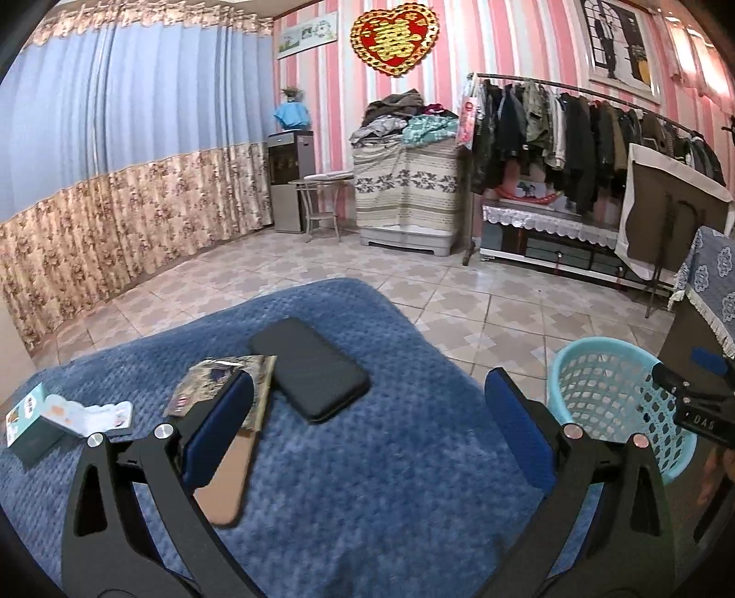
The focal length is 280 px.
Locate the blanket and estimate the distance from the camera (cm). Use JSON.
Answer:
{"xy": [391, 483], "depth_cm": 18.8}

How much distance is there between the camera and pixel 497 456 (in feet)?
0.649

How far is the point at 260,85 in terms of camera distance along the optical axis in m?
2.252

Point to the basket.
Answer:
(612, 396)

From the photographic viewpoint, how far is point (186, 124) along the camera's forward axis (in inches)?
69.70

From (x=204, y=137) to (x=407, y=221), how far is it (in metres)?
1.974

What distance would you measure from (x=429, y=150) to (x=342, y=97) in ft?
4.018

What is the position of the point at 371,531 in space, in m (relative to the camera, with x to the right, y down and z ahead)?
(0.003, 0.172, 0.151)

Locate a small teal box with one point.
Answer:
[28, 419]

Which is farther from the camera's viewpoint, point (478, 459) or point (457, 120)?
point (457, 120)

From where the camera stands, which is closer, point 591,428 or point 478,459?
point 478,459

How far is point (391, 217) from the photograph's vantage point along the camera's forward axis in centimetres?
204.2

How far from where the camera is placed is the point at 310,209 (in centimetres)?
260.0

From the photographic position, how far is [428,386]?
0.278 m

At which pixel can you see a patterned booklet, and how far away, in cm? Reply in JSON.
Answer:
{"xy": [207, 375], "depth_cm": 27.6}

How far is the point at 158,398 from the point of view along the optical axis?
252 millimetres

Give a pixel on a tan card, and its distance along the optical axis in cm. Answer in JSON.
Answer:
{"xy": [226, 483], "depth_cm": 17.6}

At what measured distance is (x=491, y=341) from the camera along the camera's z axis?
3.691ft

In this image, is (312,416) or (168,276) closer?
(312,416)

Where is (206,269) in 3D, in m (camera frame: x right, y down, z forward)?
(-1.276, -0.183, 1.998)

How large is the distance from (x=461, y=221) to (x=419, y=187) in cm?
43.6

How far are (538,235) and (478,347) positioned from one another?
43.95 inches

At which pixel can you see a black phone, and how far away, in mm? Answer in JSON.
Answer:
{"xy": [308, 368], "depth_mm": 293}
